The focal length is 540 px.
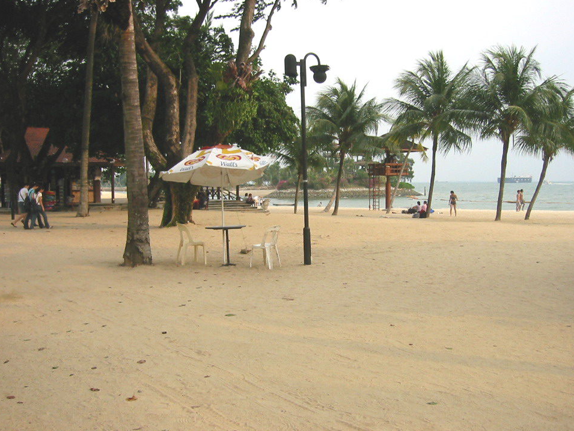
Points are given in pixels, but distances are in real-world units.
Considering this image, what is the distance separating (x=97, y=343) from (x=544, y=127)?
23623 millimetres

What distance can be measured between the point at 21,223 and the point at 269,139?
11.8 meters

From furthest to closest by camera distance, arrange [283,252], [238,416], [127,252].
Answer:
1. [283,252]
2. [127,252]
3. [238,416]

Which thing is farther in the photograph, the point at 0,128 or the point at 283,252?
the point at 0,128

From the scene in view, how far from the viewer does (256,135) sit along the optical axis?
25.3 m

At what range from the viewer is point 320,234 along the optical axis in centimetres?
1659

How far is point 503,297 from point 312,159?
2865cm

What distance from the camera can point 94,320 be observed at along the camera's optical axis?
6.34m

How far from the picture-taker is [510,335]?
222 inches

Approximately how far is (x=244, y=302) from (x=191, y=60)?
13.1m

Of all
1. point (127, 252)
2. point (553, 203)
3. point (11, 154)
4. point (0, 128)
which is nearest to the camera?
point (127, 252)

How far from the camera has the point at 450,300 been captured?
7399mm

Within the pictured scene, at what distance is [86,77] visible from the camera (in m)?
20.8

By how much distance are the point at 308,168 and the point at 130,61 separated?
108ft

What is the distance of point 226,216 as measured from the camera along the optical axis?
25.5 meters

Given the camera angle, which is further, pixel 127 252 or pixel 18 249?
pixel 18 249

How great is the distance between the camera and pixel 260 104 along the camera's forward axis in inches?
965

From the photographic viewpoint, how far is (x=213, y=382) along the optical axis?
429 centimetres

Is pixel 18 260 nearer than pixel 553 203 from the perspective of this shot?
Yes

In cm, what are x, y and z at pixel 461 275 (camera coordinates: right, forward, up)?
(305, 936, -104)

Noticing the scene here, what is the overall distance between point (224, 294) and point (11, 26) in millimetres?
21314

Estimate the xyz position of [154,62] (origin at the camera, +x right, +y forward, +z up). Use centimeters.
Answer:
(-437, 1764, 505)

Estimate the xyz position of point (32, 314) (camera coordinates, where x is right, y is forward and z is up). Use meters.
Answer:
(-3.17, 6.64, -1.24)
